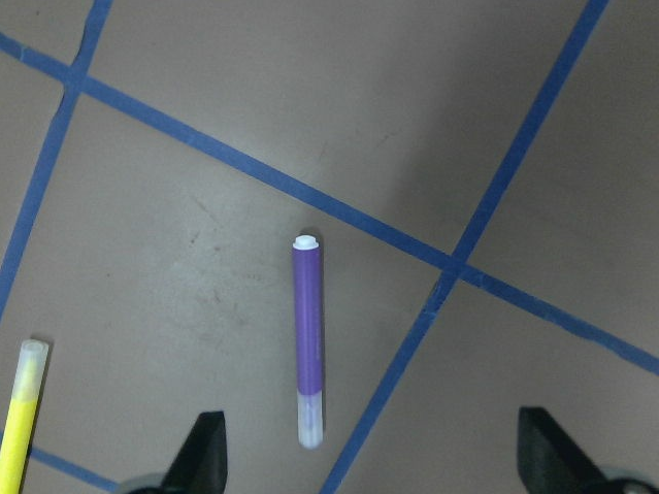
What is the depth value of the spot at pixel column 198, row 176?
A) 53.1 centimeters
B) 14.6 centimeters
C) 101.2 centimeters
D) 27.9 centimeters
D) 27.9 centimeters
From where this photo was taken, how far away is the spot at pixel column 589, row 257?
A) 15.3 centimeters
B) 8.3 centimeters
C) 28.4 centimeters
C) 28.4 centimeters
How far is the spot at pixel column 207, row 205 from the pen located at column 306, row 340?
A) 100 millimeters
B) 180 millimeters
A) 100 millimeters
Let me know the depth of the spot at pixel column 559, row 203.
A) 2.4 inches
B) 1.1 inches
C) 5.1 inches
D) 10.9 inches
D) 10.9 inches
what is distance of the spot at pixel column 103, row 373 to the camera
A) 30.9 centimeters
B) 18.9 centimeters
A) 30.9 centimeters
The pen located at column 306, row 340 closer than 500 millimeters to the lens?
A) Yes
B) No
A) Yes
